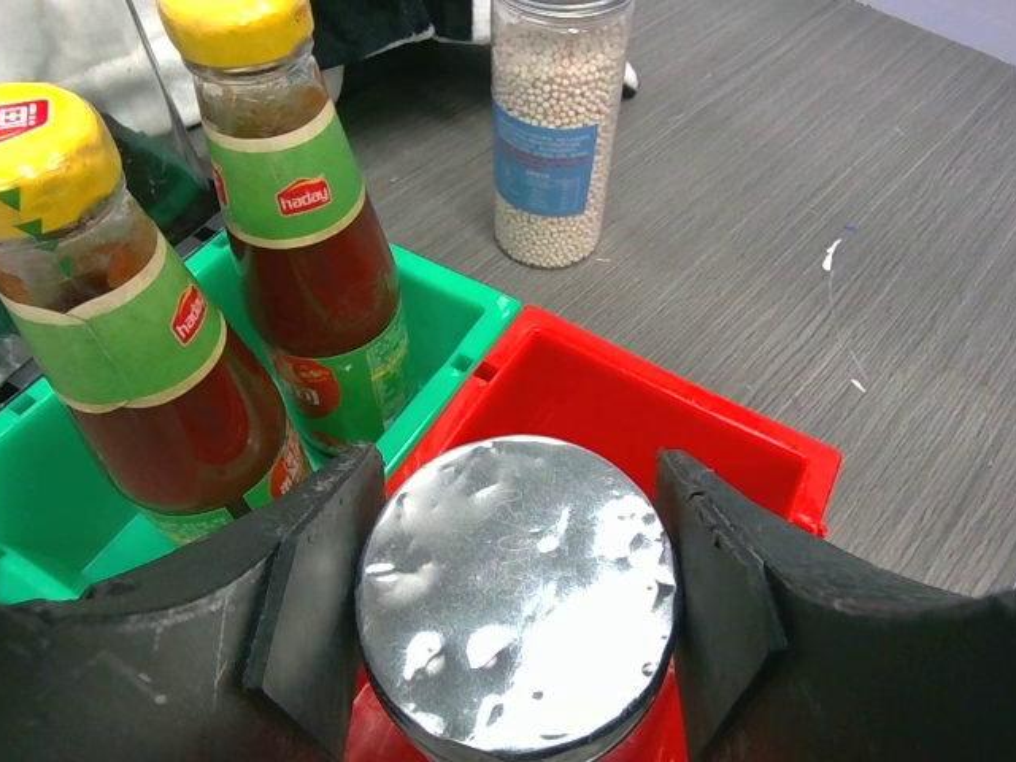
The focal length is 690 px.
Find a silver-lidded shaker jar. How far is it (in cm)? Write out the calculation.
Pixel: (519, 596)
Opposite edges: (357, 598), (678, 598)
Size in the image = 678 - 357 = 321 px
True size ≈ 5.0 cm
Distance from the camera = focal length · true size / size in the image = 690 · 5.0 / 321 = 10.7 cm
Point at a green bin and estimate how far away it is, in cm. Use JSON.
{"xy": [5, 526], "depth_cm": 22.6}
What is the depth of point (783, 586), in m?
0.08
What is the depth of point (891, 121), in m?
0.46
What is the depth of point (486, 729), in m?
0.10
